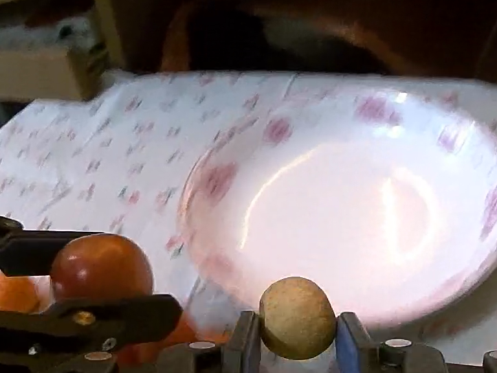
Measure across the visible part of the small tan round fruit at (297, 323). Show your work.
Physical span ≈ 2.5 cm
Opposite edges: (297, 277), (297, 360)
Span in the image = 360 − 277 = 83 px
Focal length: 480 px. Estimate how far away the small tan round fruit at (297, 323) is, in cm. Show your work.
Distance = focal length × physical span ÷ span in the image = 480 × 2.5 ÷ 83 = 14.5 cm
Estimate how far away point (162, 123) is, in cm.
38.0
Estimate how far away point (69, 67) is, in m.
0.398
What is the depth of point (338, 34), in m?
0.396
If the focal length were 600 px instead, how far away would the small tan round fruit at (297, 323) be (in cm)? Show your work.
Distance = focal length × physical span ÷ span in the image = 600 × 2.5 ÷ 83 = 18.1 cm
